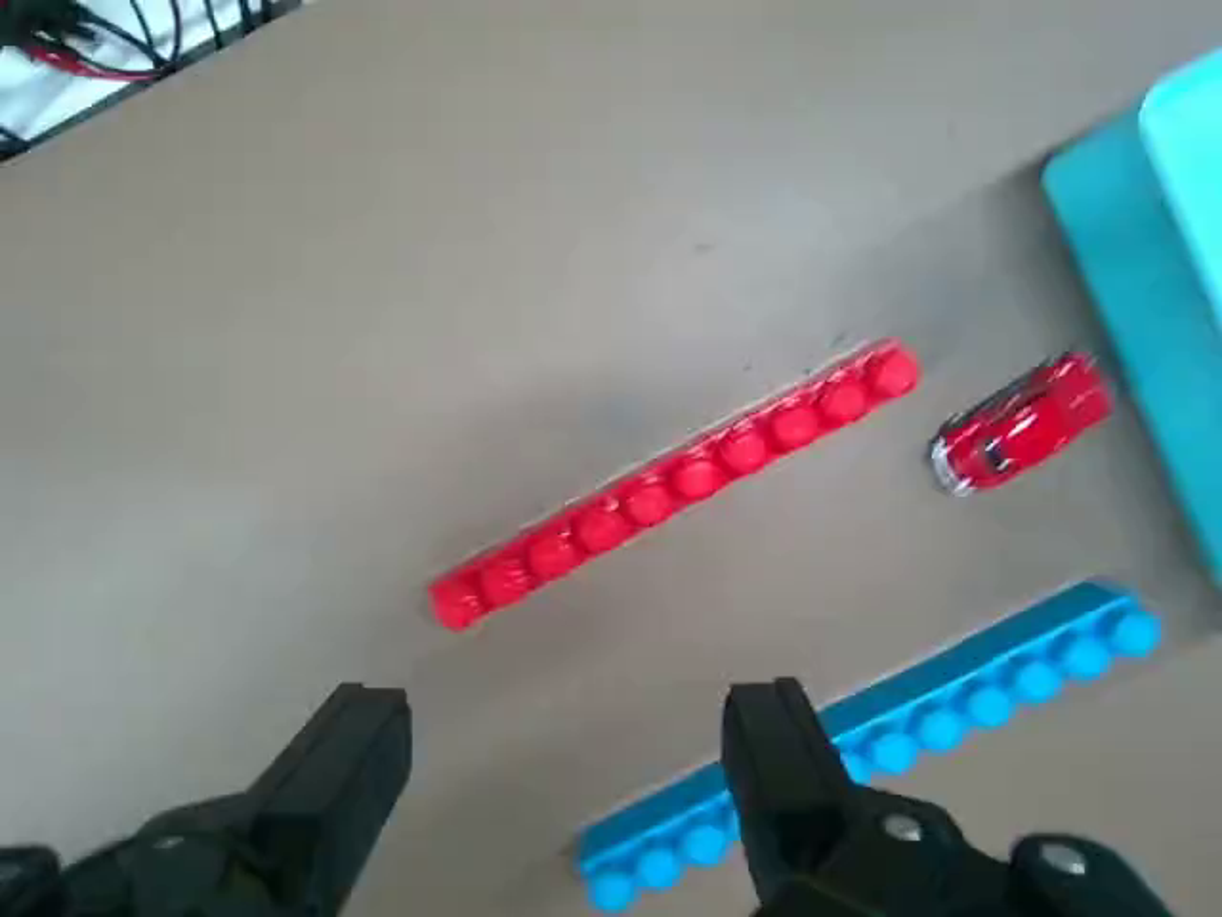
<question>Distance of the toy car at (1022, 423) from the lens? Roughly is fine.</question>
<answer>43 centimeters</answer>
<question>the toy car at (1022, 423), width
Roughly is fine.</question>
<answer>5 centimeters</answer>
